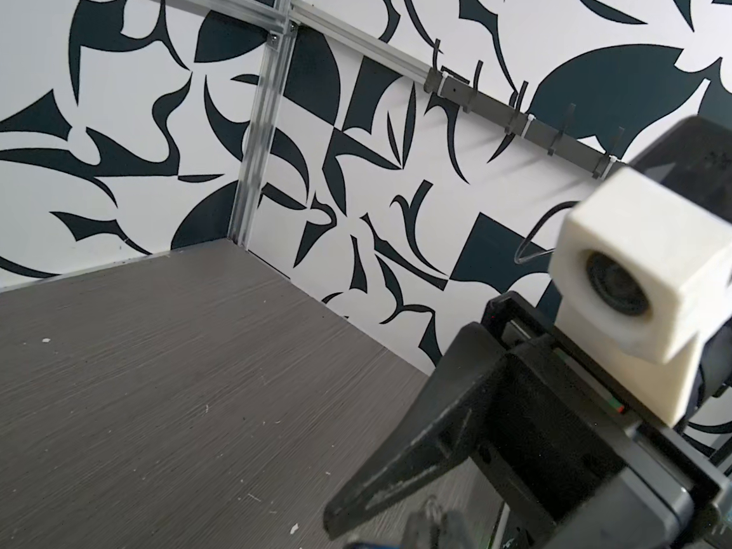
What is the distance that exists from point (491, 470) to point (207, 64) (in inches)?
31.41

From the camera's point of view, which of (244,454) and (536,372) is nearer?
(536,372)

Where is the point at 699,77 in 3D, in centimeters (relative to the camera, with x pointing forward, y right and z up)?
(54.0, 46.7, 25.8)

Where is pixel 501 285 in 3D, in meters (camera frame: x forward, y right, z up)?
(0.749, 0.252, -0.019)

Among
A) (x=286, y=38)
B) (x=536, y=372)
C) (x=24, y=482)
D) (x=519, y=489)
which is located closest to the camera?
(x=536, y=372)

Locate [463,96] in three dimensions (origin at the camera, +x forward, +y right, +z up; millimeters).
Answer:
(684, 162, 269)

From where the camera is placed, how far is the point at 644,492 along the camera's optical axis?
0.355 ft

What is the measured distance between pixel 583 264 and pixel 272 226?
0.93 m

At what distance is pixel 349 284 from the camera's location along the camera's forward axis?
0.92 metres

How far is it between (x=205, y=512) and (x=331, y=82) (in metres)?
0.69

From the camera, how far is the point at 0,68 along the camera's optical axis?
0.58 metres

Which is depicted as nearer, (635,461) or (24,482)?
(635,461)

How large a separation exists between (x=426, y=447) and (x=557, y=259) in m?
0.07

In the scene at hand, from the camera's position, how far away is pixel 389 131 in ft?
2.62

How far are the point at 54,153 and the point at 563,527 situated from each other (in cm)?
75.7

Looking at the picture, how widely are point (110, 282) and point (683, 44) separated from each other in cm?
91.1

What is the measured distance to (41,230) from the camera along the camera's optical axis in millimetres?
691

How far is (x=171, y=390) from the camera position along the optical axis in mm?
595

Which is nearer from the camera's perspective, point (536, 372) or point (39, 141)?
point (536, 372)

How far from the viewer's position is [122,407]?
554 mm

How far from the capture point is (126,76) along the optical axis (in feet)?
2.27

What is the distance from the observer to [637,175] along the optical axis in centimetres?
8.8

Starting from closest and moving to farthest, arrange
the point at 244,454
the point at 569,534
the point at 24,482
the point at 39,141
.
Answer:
the point at 569,534 < the point at 24,482 < the point at 244,454 < the point at 39,141
